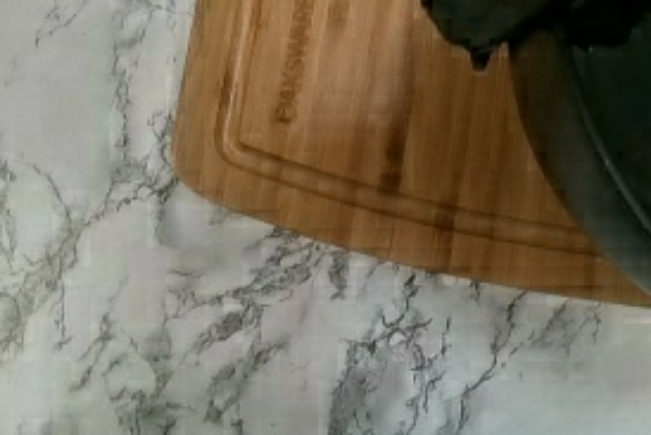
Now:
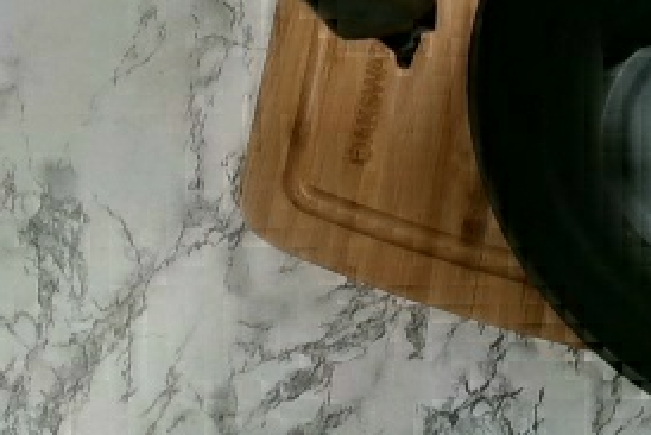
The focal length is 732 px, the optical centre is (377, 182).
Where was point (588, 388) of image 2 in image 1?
[487, 316]
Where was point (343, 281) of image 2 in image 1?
[270, 231]
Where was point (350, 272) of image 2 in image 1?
[279, 222]
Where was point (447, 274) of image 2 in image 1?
[368, 222]
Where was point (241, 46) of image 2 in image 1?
[164, 10]
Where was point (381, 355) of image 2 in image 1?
[306, 296]
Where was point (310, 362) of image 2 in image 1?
[240, 305]
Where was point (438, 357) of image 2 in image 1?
[358, 296]
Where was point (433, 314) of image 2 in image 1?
[353, 258]
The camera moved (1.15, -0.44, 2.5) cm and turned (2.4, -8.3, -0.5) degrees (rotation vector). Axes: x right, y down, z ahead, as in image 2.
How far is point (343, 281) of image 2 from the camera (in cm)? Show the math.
Same point in image 1: (270, 231)
Lens distortion: small
Without the rotation = (270, 231) rotated by (-2.4, 8.3, 0.5) degrees = (376, 261)
Parallax in x = 376 - 343 = 33 px
Pixels from centre = 376 - 377 = -1 px
Depth = (focal length · move right - pixels from centre · move ahead) / parallax = (732 · 1.15 - (-1) · 2.5) / 33 = (841.8 - (-2.5)) / 33 = 844.3 / 33 = 25.6 cm
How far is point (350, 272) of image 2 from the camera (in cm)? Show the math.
Same point in image 1: (279, 222)
Lens distortion: small
Without the rotation = (279, 222) rotated by (-2.4, 8.3, 0.5) degrees = (385, 252)
Parallax in x = 385 - 350 = 35 px
Pixels from centre = 385 - 377 = 8 px
Depth = (focal length · move right - pixels from centre · move ahead) / parallax = (732 · 1.15 - 8 · 2.5) / 35 = (841.8 - 20) / 35 = 821.8 / 35 = 23.5 cm
